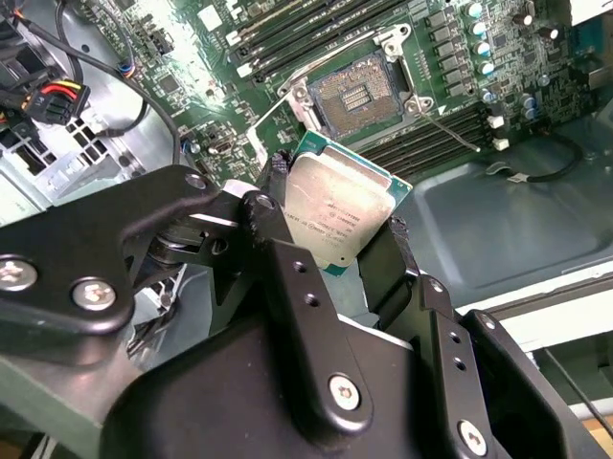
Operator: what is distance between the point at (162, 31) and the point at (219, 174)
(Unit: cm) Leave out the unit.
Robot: 11.6
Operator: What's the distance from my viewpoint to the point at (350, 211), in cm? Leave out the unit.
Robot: 14.6
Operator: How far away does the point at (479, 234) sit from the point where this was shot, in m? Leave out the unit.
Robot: 0.257
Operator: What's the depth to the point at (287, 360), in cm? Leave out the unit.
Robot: 6.8
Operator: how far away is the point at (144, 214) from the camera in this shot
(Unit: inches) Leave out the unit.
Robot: 3.3
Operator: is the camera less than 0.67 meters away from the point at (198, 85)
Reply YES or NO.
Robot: YES
